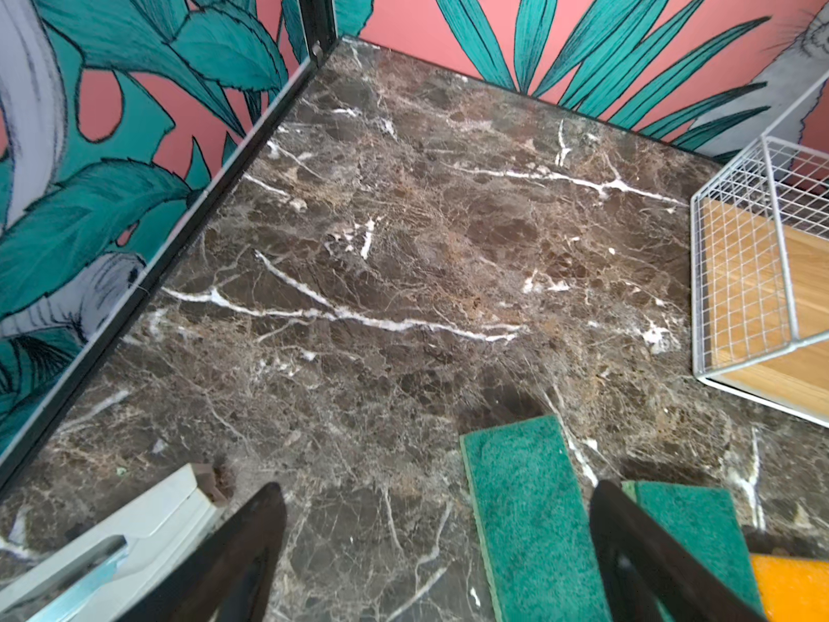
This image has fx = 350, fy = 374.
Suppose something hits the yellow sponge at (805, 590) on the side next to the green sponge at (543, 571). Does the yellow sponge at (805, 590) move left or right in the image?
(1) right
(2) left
1
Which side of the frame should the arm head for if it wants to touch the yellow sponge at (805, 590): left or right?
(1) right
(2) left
1
